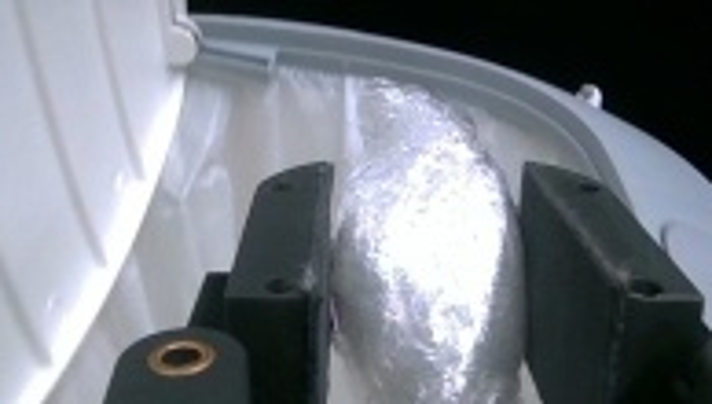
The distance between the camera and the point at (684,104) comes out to 131.6 centimeters.
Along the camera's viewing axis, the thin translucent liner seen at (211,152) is 25.0 centimeters out.
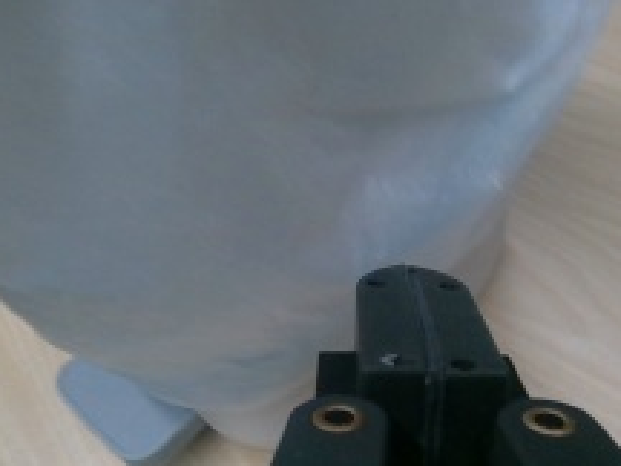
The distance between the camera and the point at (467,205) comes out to 16.4 centimeters.
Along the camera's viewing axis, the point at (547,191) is 31.1 centimeters out.
